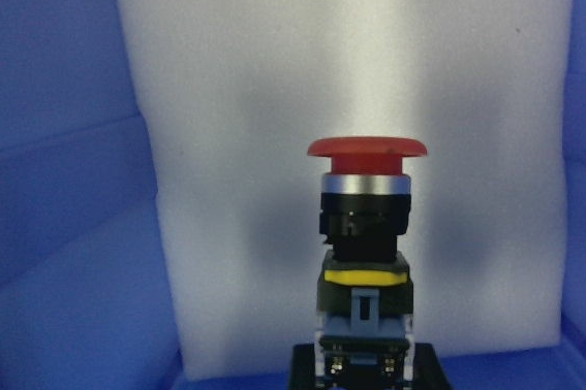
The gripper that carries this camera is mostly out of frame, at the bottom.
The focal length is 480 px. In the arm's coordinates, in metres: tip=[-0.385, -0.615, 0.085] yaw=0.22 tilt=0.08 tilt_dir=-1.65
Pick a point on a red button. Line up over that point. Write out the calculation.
Red button: pixel (367, 210)
Going straight down, the gripper lands at: (362, 372)
Gap right in the picture ≈ 0.003 m
Gap up in the picture ≈ 0.058 m
Picture right, in the arm's axes = (cos(yaw), sin(yaw)) = (cos(0.22), sin(0.22)) = (0.976, 0.218)
Picture up, in the arm's axes = (-sin(yaw), cos(yaw)) = (-0.218, 0.976)
Move = gap right * picture right + gap up * picture up = 0.003 * (0.976, 0.218) + 0.058 * (-0.218, 0.976) = (-0.010, 0.057) m
Goal = tip + move = (-0.385, -0.615) + (-0.010, 0.057) = (-0.395, -0.558) m
Distance to move = sqrt((-0.010)^2 + 0.057^2) = 0.058 m
Lined up before moving (within 0.02 m)? 0.058 >= 0.02, so no
